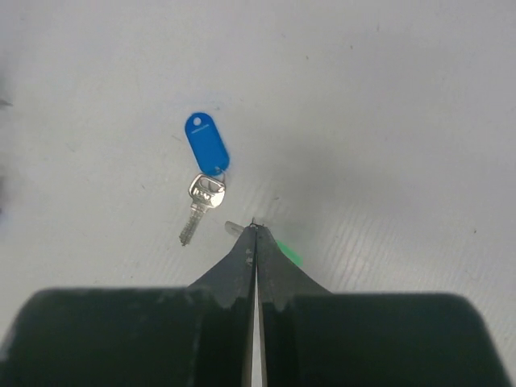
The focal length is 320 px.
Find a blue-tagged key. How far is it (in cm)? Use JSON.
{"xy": [206, 144], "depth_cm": 22.3}
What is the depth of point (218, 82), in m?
0.230
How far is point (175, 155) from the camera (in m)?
0.230
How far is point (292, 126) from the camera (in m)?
0.220
